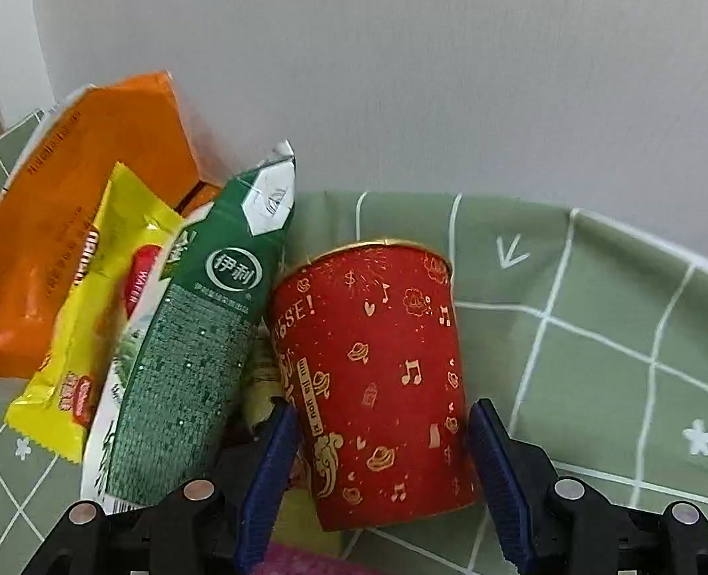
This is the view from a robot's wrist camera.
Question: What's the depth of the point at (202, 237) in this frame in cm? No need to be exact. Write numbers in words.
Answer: Twelve centimetres

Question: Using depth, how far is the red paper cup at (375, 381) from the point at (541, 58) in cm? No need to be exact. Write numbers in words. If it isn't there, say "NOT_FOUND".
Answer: Twelve centimetres

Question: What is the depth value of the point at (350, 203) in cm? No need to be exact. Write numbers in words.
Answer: Nineteen centimetres

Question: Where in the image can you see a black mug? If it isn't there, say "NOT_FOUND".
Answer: NOT_FOUND

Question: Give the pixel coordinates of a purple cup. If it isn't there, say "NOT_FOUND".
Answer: NOT_FOUND

